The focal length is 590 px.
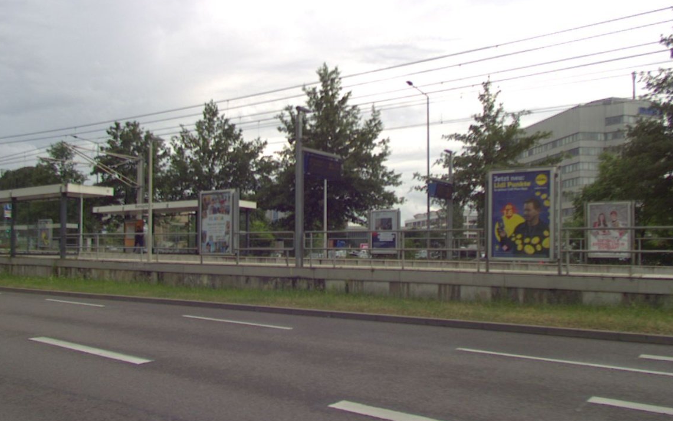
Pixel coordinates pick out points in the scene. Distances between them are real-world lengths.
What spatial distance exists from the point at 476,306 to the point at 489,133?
90.5 ft

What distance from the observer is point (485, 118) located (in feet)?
125

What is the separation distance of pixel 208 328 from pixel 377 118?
35514 millimetres

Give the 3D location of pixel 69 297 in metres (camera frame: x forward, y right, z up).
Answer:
(16.17, -7.61, -2.41)

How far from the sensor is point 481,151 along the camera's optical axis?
37.4 metres

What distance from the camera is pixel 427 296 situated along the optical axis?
520 inches

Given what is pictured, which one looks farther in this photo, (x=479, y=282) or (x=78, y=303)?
(x=78, y=303)

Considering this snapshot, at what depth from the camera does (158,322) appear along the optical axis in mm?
10982

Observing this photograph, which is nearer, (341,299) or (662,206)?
(341,299)

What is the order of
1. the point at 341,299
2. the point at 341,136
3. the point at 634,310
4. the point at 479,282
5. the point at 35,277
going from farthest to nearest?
the point at 341,136
the point at 35,277
the point at 341,299
the point at 479,282
the point at 634,310

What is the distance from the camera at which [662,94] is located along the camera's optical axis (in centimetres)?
3333

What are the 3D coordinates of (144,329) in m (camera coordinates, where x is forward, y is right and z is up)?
(10.13, -3.41, -2.05)

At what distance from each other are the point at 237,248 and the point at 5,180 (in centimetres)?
6338

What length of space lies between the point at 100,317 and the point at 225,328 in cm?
326

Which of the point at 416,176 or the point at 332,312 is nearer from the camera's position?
the point at 332,312

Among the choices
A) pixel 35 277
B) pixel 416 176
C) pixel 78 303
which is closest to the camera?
pixel 78 303

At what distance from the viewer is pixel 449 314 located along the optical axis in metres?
11.0

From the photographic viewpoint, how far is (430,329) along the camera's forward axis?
1010cm

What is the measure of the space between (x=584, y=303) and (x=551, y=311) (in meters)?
0.75

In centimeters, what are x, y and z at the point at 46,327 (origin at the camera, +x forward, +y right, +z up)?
(1022, -526, -206)

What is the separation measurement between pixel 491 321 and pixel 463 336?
1.07 metres

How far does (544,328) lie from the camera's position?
9443 mm

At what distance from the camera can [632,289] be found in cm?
1115
